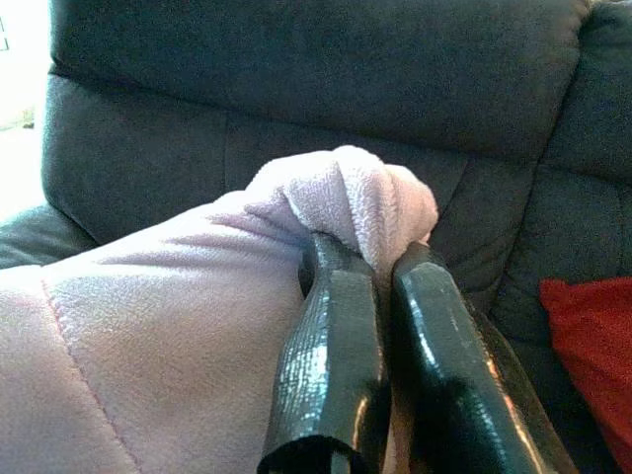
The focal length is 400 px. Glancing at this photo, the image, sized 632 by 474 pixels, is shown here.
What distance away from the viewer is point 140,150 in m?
0.52

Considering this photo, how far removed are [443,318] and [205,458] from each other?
0.187 ft

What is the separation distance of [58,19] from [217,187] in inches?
11.34

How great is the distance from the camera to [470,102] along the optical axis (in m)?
0.48

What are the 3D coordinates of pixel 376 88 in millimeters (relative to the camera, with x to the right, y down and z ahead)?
(73, -167, 478)

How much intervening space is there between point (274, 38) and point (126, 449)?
0.47m

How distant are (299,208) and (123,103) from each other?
51.9cm

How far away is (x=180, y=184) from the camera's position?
0.52 metres

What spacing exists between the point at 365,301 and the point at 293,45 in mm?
464

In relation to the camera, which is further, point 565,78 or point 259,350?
point 565,78

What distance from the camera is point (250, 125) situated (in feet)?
1.71

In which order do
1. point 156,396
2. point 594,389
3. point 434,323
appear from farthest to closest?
point 594,389 > point 156,396 > point 434,323

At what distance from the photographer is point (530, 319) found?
1.815ft

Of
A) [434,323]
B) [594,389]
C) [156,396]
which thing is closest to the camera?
[434,323]

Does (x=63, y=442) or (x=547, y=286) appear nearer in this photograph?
(x=63, y=442)

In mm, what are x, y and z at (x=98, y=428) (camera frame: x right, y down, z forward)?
(-43, 40, 79)

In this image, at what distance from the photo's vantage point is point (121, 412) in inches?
3.20

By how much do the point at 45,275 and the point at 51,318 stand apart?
0.01m

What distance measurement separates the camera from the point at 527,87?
47.7cm

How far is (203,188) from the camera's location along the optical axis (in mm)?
515

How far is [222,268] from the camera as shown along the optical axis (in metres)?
0.10

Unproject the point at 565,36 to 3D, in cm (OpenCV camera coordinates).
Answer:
(29.4, -22.7, 47.3)

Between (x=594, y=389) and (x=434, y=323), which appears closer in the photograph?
(x=434, y=323)
